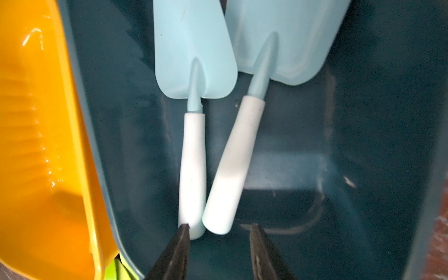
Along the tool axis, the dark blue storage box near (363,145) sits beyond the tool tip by 1.8 cm.
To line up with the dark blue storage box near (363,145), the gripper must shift right.
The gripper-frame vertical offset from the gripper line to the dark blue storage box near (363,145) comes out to 4.5 cm up.
